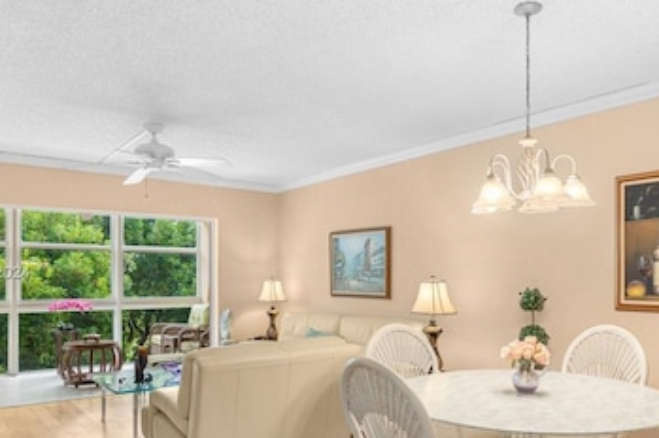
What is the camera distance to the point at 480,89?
3.73 meters

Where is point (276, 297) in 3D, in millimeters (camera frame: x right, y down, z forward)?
(-622, 975, 6984)

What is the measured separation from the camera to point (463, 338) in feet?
15.2

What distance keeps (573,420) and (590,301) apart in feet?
6.35

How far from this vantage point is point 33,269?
7.51 meters

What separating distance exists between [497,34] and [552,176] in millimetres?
890

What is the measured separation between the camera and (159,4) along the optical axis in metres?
2.76

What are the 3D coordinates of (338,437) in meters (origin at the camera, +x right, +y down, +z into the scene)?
(0.07, 1.44, 3.63)

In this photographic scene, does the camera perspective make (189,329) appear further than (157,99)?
Yes

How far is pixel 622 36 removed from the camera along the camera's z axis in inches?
113

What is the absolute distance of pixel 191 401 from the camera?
317 centimetres

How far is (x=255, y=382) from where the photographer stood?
10.7 ft

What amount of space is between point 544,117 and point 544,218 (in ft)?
2.43

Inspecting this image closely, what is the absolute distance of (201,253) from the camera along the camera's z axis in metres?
7.96

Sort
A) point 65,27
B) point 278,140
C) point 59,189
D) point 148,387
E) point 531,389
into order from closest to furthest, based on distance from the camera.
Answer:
point 531,389 → point 65,27 → point 148,387 → point 278,140 → point 59,189

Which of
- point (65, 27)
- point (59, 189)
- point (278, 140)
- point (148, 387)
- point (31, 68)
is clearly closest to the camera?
point (65, 27)

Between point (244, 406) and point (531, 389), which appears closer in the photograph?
point (531, 389)

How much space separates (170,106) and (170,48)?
1114 millimetres

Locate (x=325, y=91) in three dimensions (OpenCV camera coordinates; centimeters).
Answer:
(-1, -83, 388)

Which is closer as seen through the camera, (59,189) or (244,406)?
(244,406)

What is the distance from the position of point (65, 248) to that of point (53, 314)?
2.80 ft

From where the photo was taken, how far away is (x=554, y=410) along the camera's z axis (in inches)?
84.6

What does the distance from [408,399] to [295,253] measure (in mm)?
5359
